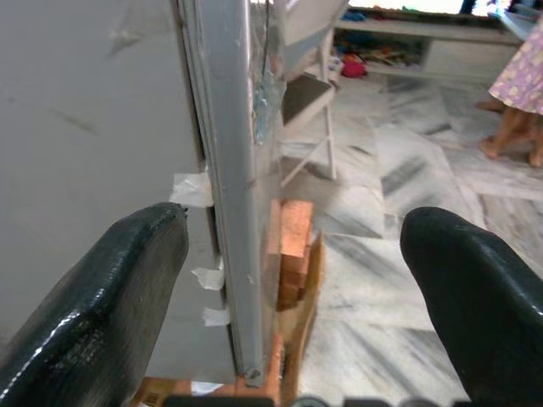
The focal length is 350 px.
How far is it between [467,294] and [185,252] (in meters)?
0.075

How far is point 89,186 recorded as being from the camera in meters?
0.306

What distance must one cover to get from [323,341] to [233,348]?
44.8 centimetres

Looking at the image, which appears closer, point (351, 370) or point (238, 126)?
point (238, 126)

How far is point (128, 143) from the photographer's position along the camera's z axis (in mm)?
269

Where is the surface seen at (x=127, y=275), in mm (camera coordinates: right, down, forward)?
(-27, 13, 64)

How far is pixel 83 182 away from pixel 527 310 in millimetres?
325

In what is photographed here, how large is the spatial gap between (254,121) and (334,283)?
0.825m

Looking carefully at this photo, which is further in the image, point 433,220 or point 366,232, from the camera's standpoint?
point 366,232

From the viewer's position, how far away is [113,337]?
0.060 m

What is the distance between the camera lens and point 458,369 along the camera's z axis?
0.250 ft

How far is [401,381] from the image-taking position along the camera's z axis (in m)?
0.823

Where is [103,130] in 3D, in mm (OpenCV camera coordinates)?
(-130, -56, 263)

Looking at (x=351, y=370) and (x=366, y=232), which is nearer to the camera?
(x=351, y=370)

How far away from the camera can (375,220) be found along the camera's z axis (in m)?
1.221

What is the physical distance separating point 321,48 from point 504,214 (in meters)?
0.900

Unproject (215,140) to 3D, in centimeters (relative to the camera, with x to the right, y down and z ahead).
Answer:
(-4.4, -4.7, 26.3)

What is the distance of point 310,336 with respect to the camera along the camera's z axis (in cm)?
89.3

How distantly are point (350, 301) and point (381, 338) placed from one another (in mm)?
124

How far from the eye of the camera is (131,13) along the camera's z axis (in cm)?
20.5

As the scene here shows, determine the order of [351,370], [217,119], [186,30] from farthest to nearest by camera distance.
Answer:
[351,370], [217,119], [186,30]

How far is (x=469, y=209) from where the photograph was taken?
50.88 inches

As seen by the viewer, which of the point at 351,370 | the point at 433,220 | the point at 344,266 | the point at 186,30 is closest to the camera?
the point at 433,220
